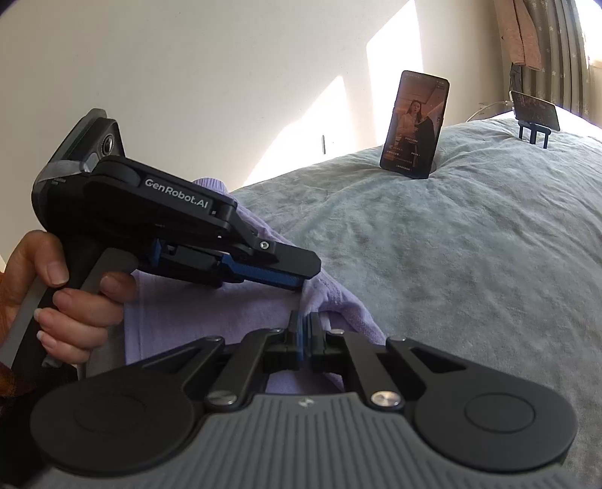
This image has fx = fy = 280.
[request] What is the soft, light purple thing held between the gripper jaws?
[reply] A piece of purple fabric
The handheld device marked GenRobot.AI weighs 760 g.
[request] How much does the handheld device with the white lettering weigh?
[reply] 760 g
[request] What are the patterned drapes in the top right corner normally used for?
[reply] They are used to cover a window and block out light.
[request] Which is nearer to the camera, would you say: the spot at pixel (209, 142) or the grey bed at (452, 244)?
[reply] Pretty sure it's the grey bed at (452, 244).
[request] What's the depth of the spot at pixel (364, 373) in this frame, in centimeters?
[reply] Estimated at 6.7 cm.
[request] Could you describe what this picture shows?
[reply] A hand holds a black GenRobot.AI gripper device beside a grey-covered bed, while another gripper in the foreground pinches a piece of purple fabric and two phone-like devices stand on the bed.
